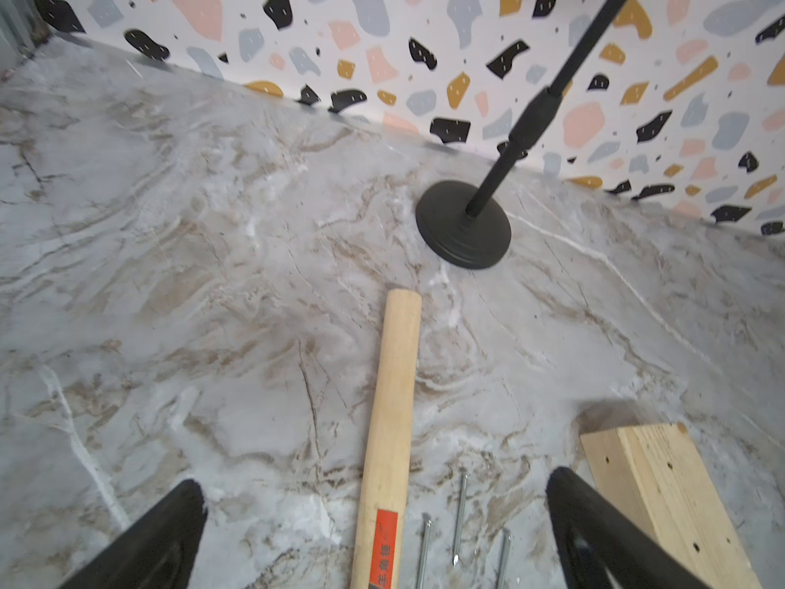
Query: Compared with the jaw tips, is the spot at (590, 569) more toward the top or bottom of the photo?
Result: The spot at (590, 569) is nearer the bottom of the photo than the jaw tips.
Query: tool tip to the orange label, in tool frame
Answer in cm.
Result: About 1.6 cm to the right, 12.8 cm down and 7.4 cm forward.
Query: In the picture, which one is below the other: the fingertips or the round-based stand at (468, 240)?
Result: The fingertips appear below the round-based stand at (468, 240) in the picture.
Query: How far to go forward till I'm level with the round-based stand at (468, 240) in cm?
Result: It's 28.1 cm.
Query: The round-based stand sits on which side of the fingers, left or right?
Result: I'm going with right.
